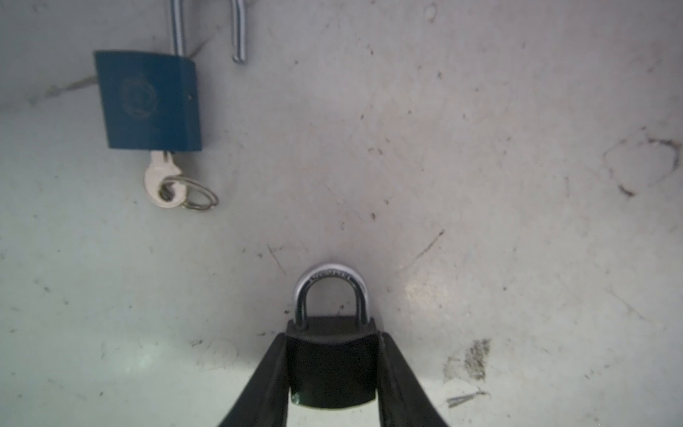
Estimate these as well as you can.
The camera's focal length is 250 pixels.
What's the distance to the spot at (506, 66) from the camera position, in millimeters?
Looks like 75 millimeters.
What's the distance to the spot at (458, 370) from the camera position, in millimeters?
Looks like 102 millimeters.
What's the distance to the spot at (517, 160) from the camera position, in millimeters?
Looks like 82 millimeters.
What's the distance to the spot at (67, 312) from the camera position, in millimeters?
Looks like 92 millimeters.
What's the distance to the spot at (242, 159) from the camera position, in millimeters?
Looks like 80 millimeters.
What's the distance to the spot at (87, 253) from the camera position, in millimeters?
Looks like 86 millimeters.
